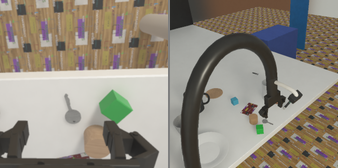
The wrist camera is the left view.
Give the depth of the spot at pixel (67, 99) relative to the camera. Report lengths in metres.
0.237 metres.
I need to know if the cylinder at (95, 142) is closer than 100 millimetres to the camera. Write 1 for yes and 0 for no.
0
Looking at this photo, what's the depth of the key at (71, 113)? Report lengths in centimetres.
24.6 centimetres.
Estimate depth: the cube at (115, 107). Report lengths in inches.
8.4 inches.
